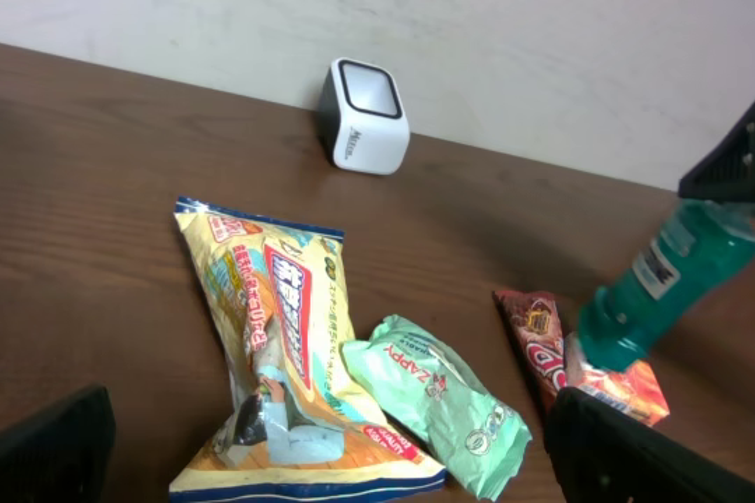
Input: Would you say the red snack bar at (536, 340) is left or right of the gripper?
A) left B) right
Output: B)
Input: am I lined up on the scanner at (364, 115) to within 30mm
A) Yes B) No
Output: B)
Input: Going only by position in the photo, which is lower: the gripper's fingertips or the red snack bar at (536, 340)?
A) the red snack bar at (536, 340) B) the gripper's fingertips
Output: B)
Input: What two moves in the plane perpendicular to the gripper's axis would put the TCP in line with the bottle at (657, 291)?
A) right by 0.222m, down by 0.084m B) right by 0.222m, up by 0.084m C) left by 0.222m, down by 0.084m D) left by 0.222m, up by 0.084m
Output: A)
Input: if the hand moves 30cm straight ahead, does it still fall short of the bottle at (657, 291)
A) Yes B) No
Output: B)
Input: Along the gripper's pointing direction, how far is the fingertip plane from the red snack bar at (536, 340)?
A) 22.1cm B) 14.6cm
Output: A)
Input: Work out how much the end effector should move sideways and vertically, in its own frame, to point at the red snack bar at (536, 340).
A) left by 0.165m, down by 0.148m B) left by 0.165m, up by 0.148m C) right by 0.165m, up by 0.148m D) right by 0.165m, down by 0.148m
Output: D)
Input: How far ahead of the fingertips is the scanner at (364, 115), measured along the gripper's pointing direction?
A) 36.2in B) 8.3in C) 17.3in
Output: C)
